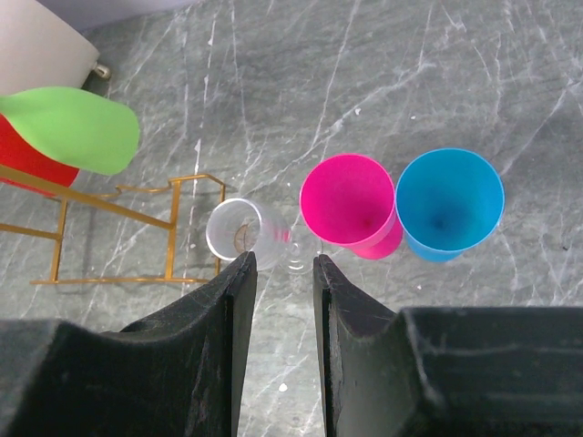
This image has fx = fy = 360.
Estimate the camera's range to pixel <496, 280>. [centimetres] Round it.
41 centimetres
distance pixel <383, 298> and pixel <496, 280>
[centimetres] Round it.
13 centimetres
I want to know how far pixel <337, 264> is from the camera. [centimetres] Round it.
47 centimetres
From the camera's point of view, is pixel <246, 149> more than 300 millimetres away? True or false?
true
